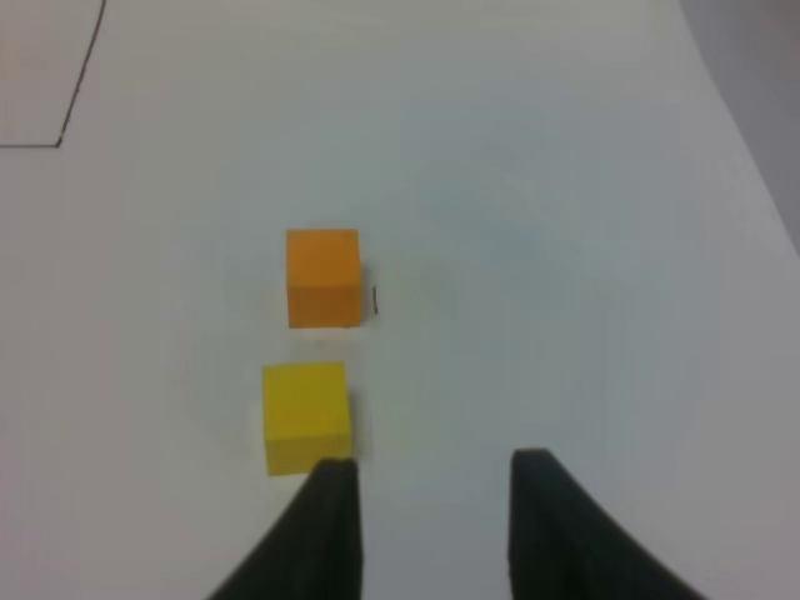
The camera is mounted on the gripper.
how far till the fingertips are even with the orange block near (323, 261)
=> ~27.9 centimetres
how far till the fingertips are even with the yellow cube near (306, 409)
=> ~20.5 centimetres
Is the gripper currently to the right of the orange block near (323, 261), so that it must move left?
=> Yep
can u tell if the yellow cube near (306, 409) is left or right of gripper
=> Left
